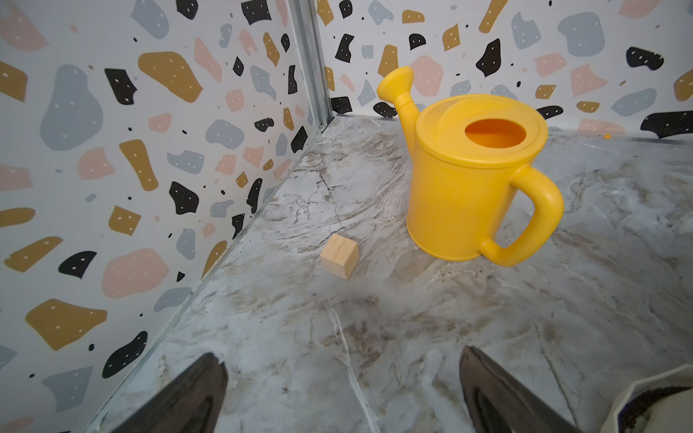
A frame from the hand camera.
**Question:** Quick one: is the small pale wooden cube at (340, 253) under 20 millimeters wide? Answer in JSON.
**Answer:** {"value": false}

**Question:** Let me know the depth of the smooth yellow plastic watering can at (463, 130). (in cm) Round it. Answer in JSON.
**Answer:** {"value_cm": 19}

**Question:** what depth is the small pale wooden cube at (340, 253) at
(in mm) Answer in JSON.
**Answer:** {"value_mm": 247}

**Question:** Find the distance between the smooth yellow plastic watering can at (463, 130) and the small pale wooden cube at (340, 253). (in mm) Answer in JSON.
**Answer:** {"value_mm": 149}

